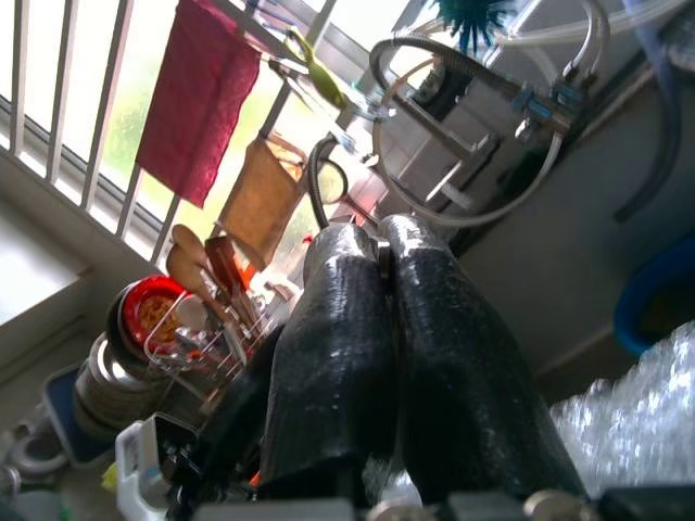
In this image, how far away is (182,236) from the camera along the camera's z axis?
30.05 inches

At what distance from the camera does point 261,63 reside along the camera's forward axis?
68.7 centimetres

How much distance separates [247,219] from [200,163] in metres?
0.130

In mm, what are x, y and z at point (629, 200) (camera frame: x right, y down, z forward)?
(310, -58, 476)

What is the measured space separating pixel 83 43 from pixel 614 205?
94.4cm

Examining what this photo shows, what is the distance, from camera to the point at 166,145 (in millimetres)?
779

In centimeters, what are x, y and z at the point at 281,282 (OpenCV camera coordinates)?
(-12.4, 5.5, 81.8)

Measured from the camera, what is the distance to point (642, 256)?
0.497 meters

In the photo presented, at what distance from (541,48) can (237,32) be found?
0.429m

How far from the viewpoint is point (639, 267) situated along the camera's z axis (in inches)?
19.85

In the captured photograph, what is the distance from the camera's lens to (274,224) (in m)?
0.763

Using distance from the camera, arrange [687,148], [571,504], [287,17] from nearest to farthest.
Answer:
[571,504] < [687,148] < [287,17]

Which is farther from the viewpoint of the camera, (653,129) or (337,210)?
(337,210)

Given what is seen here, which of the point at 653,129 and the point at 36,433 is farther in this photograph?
the point at 36,433

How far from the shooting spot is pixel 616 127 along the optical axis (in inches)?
17.76

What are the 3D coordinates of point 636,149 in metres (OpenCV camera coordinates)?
(0.302, -0.109, 0.452)

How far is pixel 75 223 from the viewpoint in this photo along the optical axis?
37.12 inches

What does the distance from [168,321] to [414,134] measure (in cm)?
52.3

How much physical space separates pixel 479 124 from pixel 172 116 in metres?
0.521

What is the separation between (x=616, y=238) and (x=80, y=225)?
99.4 cm

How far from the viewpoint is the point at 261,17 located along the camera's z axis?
64.0cm

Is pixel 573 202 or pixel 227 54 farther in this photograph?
pixel 227 54

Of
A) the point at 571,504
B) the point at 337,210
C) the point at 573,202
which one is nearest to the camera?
the point at 571,504
